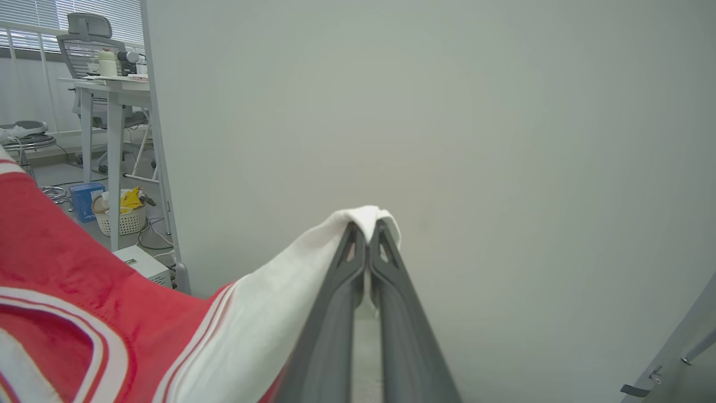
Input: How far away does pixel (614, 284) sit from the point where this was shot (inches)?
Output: 16.9 inches
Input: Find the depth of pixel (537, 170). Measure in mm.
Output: 427 millimetres
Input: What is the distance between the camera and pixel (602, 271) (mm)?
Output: 431 millimetres
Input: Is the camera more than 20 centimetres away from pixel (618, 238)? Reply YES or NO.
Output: YES
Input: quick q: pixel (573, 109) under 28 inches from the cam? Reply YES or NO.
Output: YES
